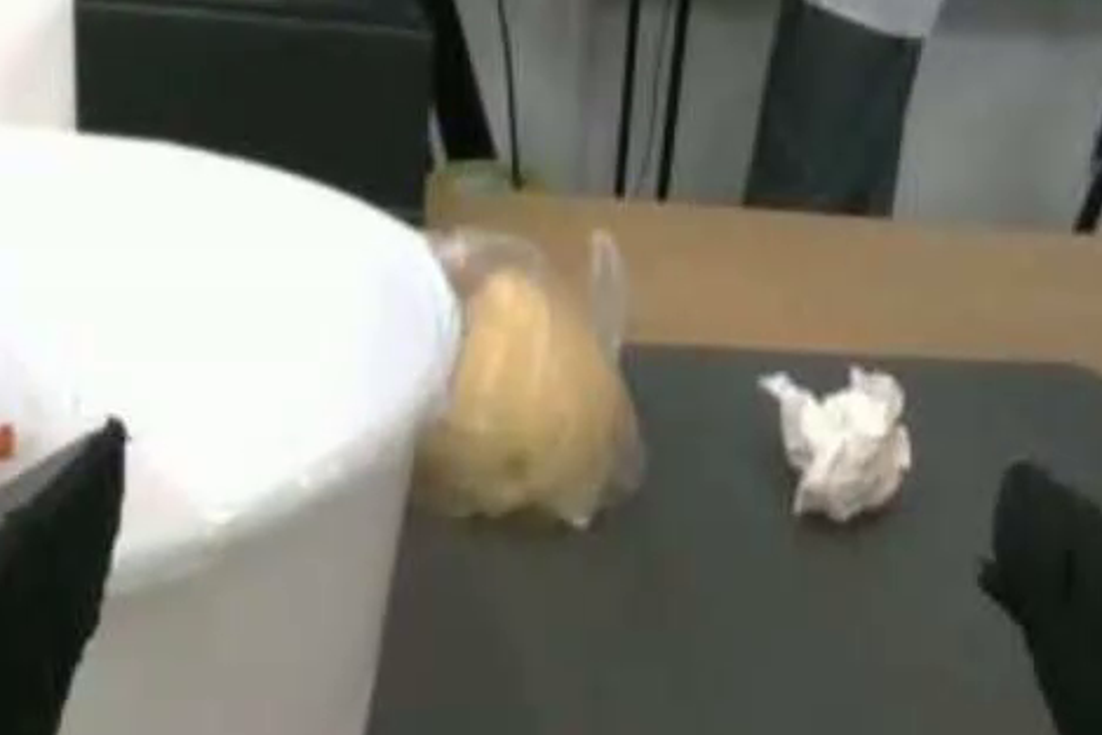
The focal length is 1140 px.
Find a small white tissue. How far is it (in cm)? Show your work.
Location: (849, 437)
Opposite edges: (785, 451), (909, 434)
Span in pixels = sqrt((909 - 785)^2 + (451 - 434)^2) = 125 px
Actual span: about 4.3 cm
Distance = focal length * actual span / span in pixels = 1140 * 4.3 / 125 = 39.2 cm
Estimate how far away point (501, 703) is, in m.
0.31
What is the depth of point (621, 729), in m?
0.30
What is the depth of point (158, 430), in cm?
31.5
